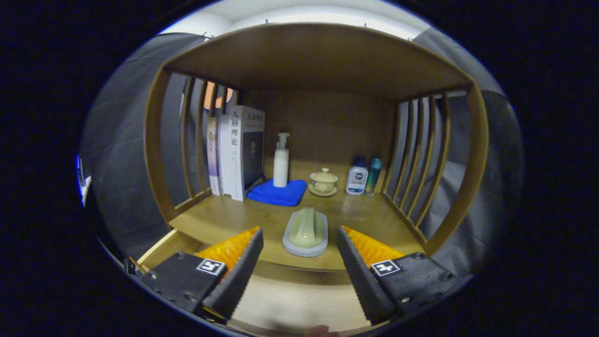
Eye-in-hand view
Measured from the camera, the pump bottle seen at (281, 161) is 45.0 centimeters away.
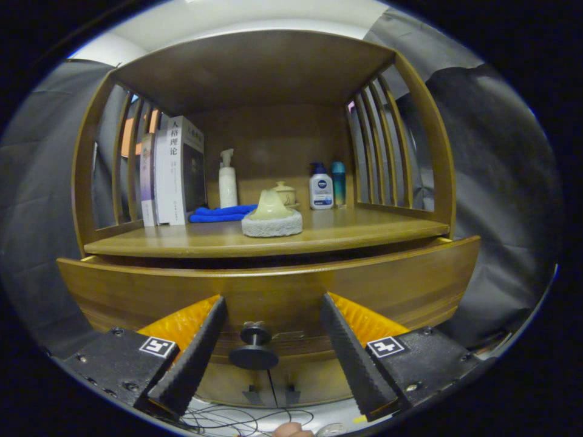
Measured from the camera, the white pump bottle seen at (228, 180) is 46.7 centimeters away.
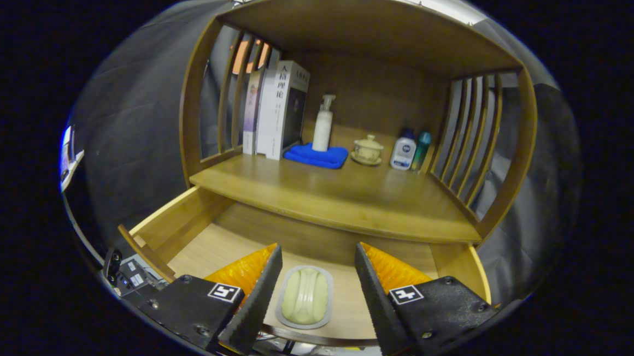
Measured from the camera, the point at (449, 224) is 23.0 centimeters away.
